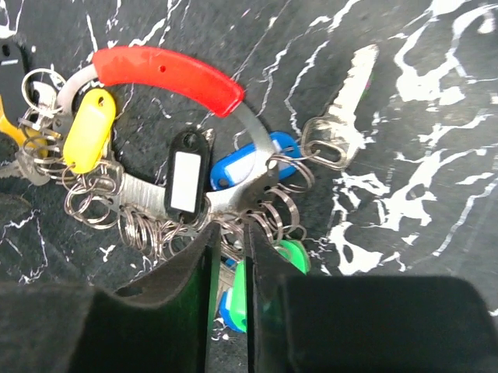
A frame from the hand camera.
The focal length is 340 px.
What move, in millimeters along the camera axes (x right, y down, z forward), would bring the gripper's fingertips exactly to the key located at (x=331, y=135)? 45, -42, 2
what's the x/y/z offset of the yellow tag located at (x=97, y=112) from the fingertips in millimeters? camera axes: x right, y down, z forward -71, -58, 27
